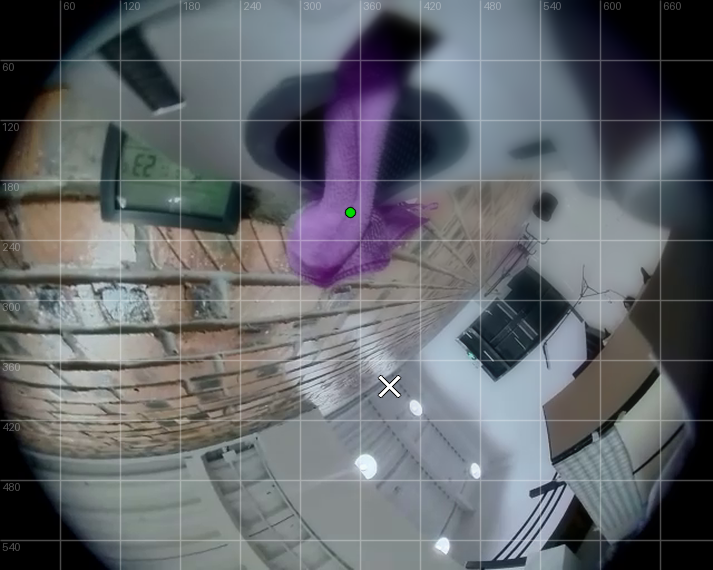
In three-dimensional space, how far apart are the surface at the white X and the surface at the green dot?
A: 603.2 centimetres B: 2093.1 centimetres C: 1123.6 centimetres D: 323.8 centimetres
A: 603.2 centimetres
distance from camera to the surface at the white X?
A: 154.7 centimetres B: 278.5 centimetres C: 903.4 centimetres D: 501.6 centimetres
D: 501.6 centimetres
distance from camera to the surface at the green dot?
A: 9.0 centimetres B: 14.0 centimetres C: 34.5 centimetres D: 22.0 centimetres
A: 9.0 centimetres
